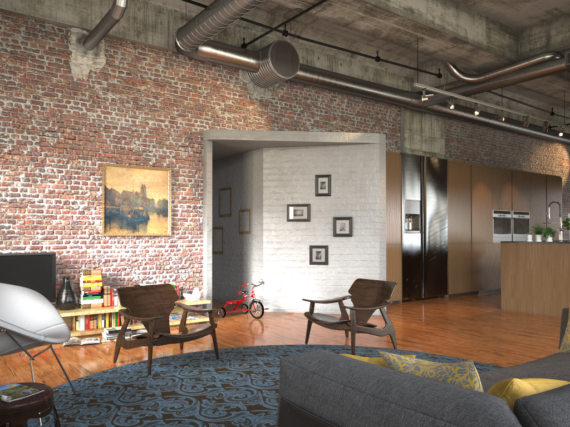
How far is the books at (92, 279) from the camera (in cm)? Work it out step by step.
Endpoints: (79, 279), (101, 278)
Physical span ≈ 15.8 cm
Span in the image = √((101 − 79)² + (279 − 278)²) = 22 px
Focal length ≈ 490 px
Depth = focal length × physical span / span in the image = 490 × 15.8 / 22 = 351.9 cm
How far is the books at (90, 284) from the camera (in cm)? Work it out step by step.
Endpoints: (79, 285), (102, 284)
Physical span ≈ 15.9 cm
Span in the image = √((102 − 79)² + (285 − 284)²) = 23 px
Depth = focal length × physical span / span in the image = 490 × 15.9 / 23 = 338.7 cm
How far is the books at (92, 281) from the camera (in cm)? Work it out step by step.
Endpoints: (80, 280), (102, 280)
Physical span ≈ 15.6 cm
Span in the image = 102 − 80 = 22 px
Depth = focal length × physical span / span in the image = 490 × 15.6 / 22 = 347.5 cm
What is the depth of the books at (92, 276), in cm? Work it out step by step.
Endpoints: (81, 276), (101, 276)
Physical span ≈ 14.5 cm
Span in the image = 101 − 81 = 20 px
Depth = focal length × physical span / span in the image = 490 × 14.5 / 20 = 355.2 cm
